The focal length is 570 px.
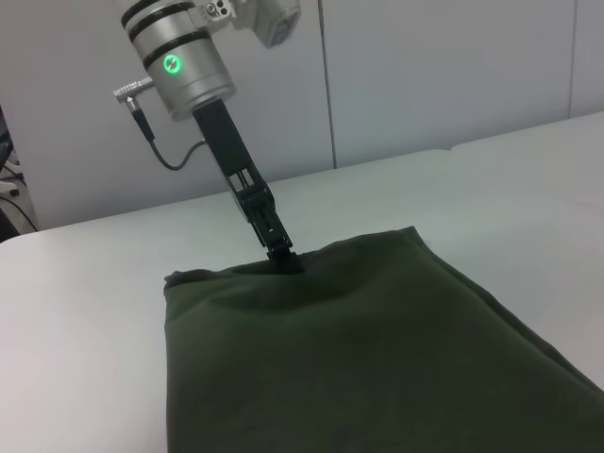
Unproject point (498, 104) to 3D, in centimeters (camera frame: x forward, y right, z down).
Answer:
(86.3, 28.7, -18.7)

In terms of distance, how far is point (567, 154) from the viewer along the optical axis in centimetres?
72.8

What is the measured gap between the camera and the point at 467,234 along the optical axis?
0.545 meters

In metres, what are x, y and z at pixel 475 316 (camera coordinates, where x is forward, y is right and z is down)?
(0.402, 0.117, 0.061)

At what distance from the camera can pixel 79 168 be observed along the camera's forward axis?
73.1 centimetres

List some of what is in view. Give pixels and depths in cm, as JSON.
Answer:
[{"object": "grey wall", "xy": [424, 75], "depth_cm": 81.2}]

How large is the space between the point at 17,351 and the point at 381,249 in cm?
30.9

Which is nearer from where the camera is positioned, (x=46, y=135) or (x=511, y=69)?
(x=46, y=135)

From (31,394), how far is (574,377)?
0.350 metres

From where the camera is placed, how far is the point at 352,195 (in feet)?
2.252

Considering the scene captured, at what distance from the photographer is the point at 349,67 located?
0.776 metres

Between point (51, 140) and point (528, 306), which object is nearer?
point (528, 306)

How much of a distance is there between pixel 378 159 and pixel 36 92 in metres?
0.456

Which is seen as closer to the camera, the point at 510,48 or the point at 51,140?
the point at 51,140

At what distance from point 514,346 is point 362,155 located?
0.496 meters

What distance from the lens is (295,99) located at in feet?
2.530

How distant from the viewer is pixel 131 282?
0.536 metres

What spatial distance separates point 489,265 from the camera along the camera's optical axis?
481 mm
